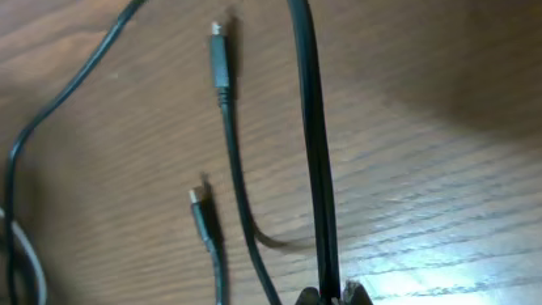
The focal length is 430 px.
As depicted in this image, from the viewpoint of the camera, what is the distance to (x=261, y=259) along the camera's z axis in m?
0.199

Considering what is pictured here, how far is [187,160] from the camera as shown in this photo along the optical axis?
21.5cm

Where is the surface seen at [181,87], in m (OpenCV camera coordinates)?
(-0.042, -0.031, 0.213)

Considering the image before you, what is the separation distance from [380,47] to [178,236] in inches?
5.34

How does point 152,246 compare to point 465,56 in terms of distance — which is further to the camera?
point 152,246

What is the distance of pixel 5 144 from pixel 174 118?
132 millimetres

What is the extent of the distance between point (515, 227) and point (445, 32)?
7.6 centimetres

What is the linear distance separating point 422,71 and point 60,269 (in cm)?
23.7

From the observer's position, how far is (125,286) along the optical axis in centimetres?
24.5

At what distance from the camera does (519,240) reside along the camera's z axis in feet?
0.475

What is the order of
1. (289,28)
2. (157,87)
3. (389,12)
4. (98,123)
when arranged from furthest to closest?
(98,123)
(157,87)
(289,28)
(389,12)

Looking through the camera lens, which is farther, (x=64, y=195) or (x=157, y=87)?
(x=64, y=195)

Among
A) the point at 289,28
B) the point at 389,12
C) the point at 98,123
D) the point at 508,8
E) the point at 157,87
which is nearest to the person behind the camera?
the point at 508,8

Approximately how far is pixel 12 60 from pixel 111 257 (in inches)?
5.10

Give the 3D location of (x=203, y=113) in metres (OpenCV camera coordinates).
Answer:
(-0.031, -0.018, 0.208)

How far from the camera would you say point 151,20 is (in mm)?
218

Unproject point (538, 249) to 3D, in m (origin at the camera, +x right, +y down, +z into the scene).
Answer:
(0.097, 0.035, 0.142)

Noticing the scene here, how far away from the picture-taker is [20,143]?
274mm

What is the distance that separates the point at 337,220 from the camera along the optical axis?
17.9 centimetres

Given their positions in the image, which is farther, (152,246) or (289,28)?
(152,246)

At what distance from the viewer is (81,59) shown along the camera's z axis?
24.3 centimetres

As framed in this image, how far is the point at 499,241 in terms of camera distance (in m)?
0.148

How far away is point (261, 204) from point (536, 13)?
0.133m
